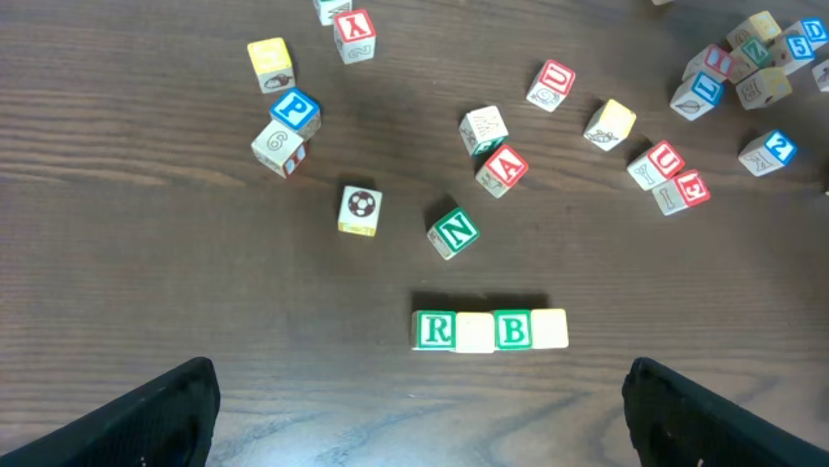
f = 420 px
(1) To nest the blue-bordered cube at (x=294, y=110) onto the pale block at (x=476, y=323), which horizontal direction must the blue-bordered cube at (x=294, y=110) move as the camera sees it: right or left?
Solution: Right
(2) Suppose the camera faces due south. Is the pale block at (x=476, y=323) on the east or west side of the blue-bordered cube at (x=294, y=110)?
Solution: West
